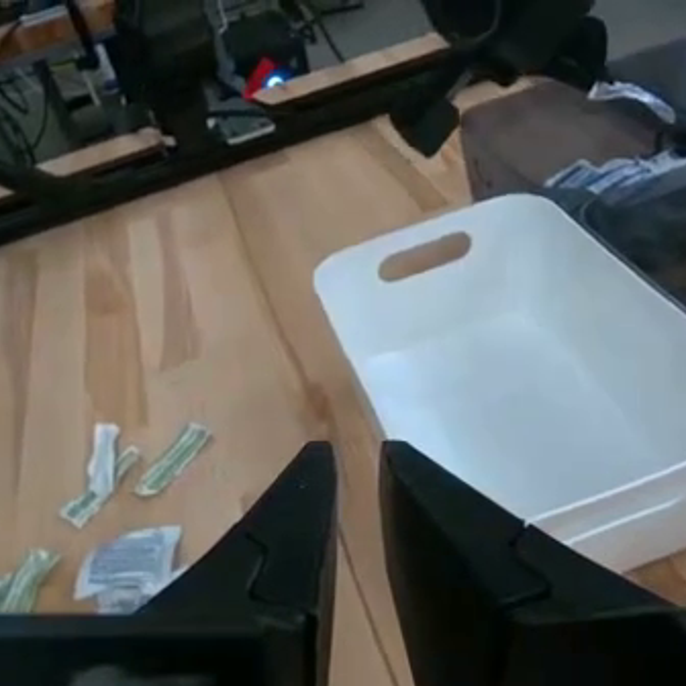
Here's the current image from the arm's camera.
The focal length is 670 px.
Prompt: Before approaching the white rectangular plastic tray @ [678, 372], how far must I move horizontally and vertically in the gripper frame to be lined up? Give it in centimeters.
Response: right by 15.1 centimeters, down by 4.9 centimeters

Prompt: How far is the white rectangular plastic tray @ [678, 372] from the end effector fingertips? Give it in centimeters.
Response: 23.4 centimeters

